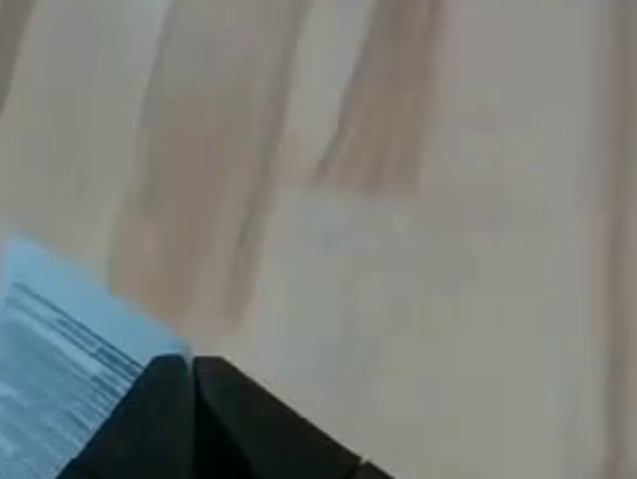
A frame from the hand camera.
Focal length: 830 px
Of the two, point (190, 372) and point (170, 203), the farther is point (170, 203).
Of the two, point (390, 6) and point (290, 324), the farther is point (390, 6).
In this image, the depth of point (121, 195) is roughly 24.4 centimeters.
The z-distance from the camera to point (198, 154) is 25.2 centimeters.
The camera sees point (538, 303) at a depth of 25.3 centimeters.
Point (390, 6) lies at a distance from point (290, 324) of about 10.9 centimeters.
